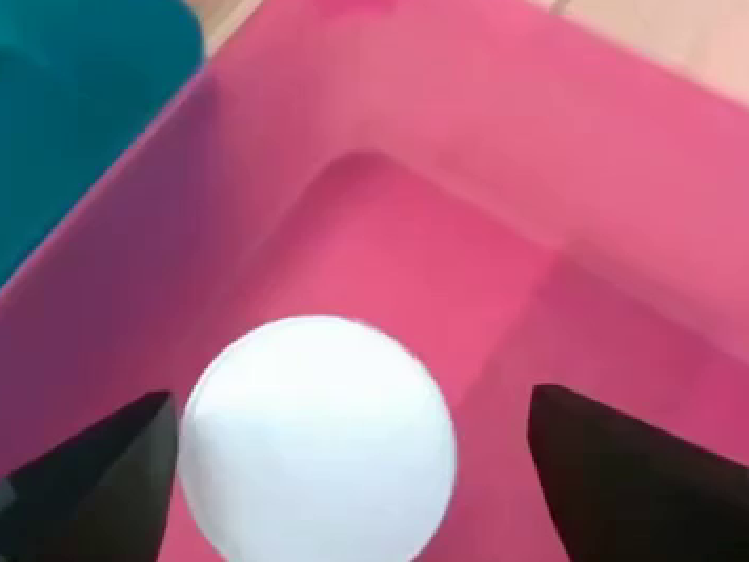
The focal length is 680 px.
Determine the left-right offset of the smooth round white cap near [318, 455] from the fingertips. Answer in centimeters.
0.5 to the left

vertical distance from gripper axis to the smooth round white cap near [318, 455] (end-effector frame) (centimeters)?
0.4 down

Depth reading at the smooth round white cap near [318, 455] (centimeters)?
10.6

